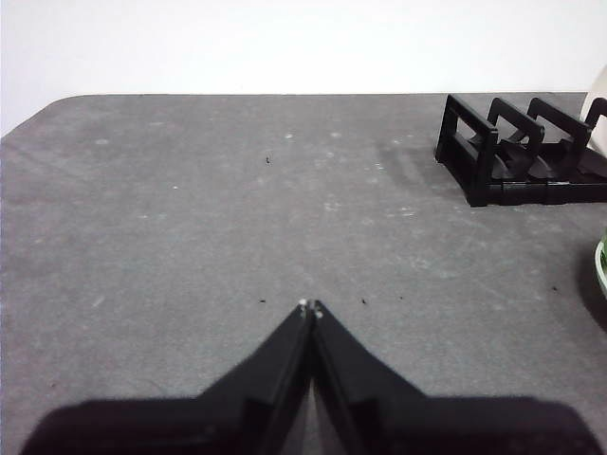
Pixel (135, 151) — depth?
(a) 35.1 centimeters
(b) 52.2 centimeters
Answer: (b)
Could you tell me how far apart pixel (298, 49) and pixel (423, 245) really are?
(a) 47.2 centimeters
(b) 27.8 centimeters
Answer: (a)
What's the camera depth reading for pixel (64, 222)?
(a) 102.5 centimeters
(b) 38.7 centimeters
(c) 63.0 centimeters
Answer: (b)
